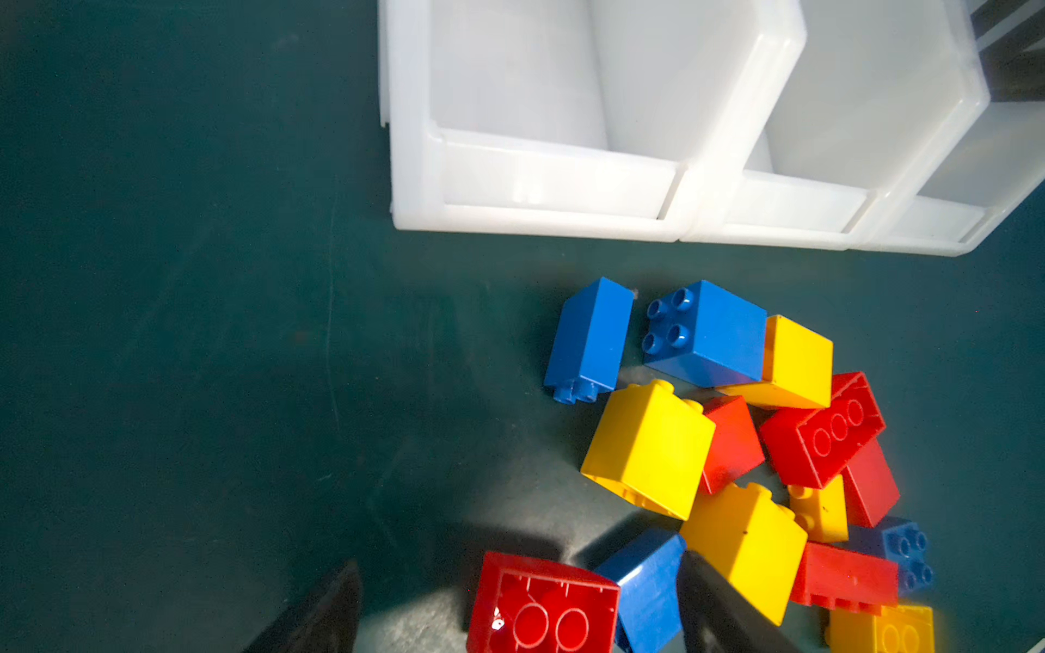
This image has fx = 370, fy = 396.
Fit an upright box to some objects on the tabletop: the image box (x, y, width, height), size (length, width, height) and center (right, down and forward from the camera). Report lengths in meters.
- blue toy brick: [544, 278, 90, 126]; [0.043, 0.020, 0.029]; [0.023, 0.008, 0.148] m
- blue toy brick: [642, 280, 126, 107]; [0.046, 0.035, 0.029]; [0.080, 0.006, 0.170] m

